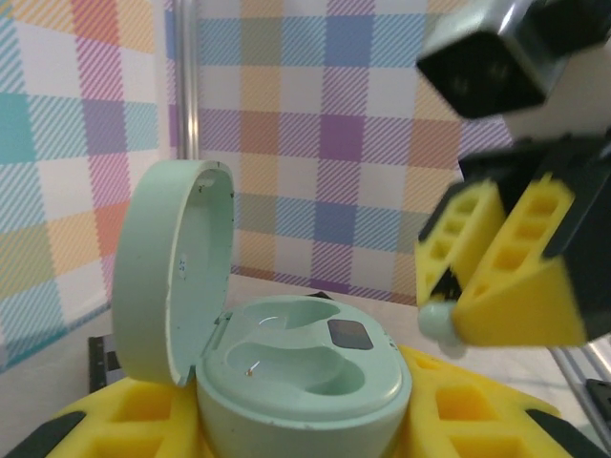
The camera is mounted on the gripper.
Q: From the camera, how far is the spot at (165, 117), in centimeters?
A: It's 77.4 cm away.
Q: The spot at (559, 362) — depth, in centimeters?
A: I'd estimate 55.6 cm.
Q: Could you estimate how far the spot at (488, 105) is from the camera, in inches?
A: Approximately 6.2 in.
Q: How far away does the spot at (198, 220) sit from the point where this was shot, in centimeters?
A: Around 8.6 cm.
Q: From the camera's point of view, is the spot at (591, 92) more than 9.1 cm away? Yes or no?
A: Yes.
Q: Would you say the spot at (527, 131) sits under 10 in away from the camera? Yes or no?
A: Yes.
